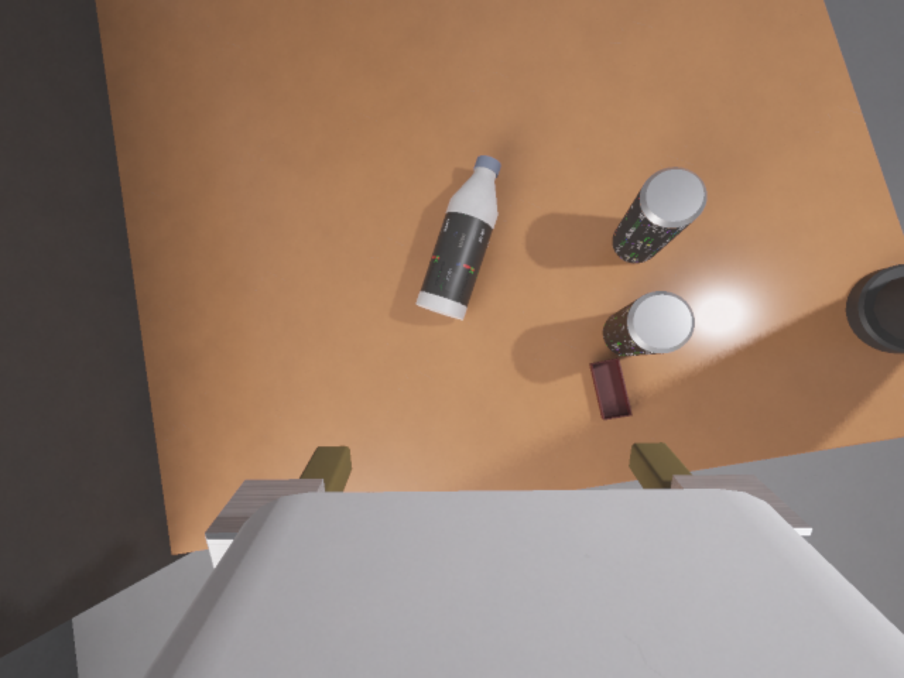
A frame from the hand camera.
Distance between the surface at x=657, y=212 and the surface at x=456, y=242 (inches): 7.9
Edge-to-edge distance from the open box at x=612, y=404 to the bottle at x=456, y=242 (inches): 6.0
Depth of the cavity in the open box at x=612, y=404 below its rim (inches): 0.6
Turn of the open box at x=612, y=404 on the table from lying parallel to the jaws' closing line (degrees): 80
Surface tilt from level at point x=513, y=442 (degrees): 0
